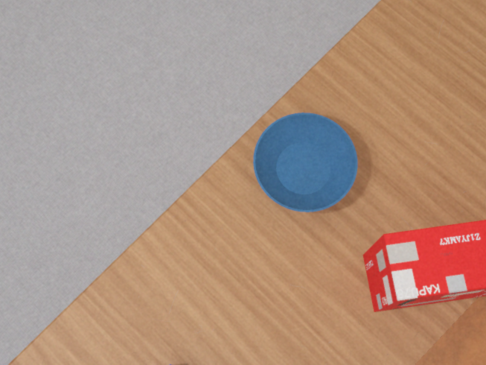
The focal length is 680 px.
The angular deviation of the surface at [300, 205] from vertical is 42 deg.
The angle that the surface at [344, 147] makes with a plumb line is 42 deg.
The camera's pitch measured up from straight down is 16 deg.
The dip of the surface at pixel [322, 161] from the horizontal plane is 0 deg.
